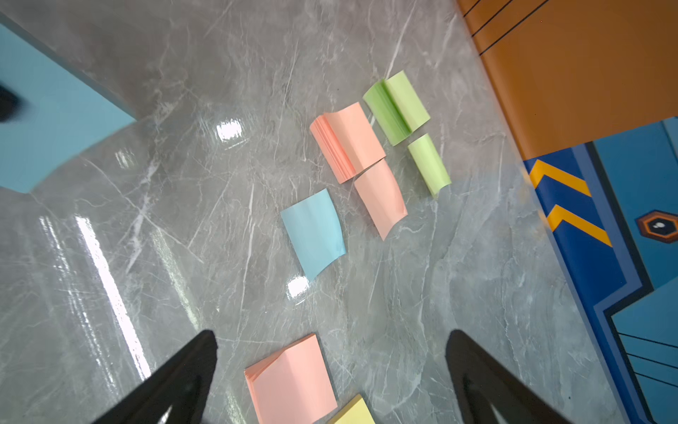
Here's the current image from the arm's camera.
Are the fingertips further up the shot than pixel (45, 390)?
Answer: Yes
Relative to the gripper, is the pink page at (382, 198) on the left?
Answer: No
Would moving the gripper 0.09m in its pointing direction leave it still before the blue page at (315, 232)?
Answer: Yes
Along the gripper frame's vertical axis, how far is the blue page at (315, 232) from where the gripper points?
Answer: Down by 0.057m
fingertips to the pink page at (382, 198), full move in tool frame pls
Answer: Right by 0.064m, then down by 0.043m, then forward by 0.224m
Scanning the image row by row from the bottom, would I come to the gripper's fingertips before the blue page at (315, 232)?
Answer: Yes
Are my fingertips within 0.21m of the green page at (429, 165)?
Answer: No
